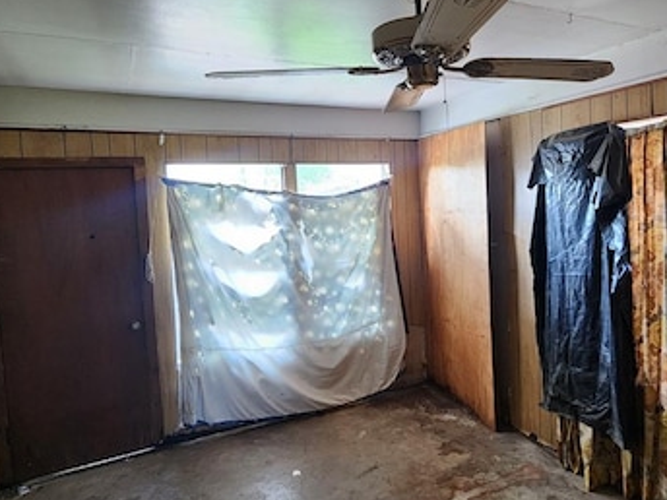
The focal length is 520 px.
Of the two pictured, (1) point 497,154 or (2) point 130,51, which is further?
(1) point 497,154

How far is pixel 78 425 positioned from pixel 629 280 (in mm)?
3386

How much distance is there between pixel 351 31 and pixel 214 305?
218cm

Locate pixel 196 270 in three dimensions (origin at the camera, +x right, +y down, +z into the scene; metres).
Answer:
(-0.89, 0.14, 3.72)

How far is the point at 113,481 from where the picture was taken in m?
3.37

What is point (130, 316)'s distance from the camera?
3.63 m

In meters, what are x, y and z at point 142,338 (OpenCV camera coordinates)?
(-1.22, 0.58, 3.67)

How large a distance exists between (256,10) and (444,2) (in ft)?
3.65

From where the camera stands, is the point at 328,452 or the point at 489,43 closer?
the point at 489,43

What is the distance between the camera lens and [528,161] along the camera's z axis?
3077 mm

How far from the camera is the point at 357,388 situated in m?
4.16

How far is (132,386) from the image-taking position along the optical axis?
12.0ft

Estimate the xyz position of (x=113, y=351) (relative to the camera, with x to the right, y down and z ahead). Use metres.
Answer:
(-1.38, 0.65, 3.61)

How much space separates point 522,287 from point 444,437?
114cm

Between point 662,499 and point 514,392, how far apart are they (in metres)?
1.19

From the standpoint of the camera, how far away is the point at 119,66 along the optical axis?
2941 mm

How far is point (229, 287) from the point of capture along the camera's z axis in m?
3.78

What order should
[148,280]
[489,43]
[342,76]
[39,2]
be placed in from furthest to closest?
1. [148,280]
2. [342,76]
3. [489,43]
4. [39,2]

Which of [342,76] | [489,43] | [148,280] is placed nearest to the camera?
[489,43]

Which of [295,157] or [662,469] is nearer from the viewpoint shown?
[662,469]

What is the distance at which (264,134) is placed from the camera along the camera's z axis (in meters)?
3.93

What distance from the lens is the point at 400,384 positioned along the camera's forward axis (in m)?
4.40

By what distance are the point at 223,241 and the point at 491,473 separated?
230 cm
